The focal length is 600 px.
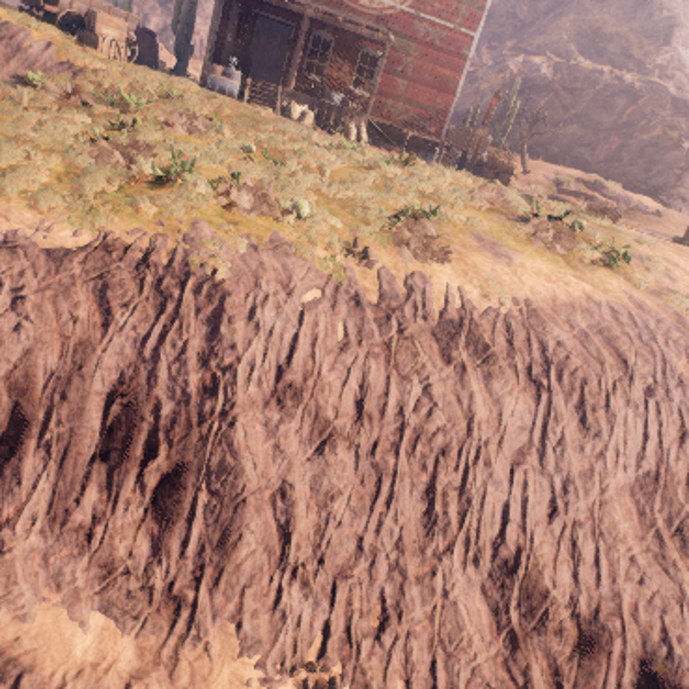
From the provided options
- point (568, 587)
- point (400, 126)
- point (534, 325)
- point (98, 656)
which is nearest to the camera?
point (98, 656)

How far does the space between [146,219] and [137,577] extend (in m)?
6.15

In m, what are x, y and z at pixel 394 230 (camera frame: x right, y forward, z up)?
(1.04, 13.07, 2.43)

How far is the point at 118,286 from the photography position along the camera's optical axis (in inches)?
374

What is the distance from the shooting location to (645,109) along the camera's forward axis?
1454 inches

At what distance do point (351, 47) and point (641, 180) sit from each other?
67.2 feet

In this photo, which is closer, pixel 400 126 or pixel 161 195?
pixel 161 195

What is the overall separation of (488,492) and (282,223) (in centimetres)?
626

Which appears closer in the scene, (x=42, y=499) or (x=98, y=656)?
(x=98, y=656)

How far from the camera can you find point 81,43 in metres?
17.8

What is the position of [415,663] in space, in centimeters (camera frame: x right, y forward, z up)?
(104, 891, -481)

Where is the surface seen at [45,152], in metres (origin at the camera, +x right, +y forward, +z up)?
(-6.28, 12.27, 4.01)

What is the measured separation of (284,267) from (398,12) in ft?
57.6

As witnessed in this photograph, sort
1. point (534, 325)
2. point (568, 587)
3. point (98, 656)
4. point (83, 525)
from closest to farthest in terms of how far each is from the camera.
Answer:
point (98, 656) → point (83, 525) → point (568, 587) → point (534, 325)

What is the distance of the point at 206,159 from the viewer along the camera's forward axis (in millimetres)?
13850

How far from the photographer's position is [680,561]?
10652 mm

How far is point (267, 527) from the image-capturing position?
9215 millimetres

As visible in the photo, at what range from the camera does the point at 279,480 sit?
369 inches

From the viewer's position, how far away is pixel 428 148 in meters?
25.6

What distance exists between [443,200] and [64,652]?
1276cm

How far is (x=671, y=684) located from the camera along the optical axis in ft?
30.6

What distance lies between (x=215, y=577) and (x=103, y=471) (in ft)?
7.84

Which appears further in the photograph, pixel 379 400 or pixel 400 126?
pixel 400 126
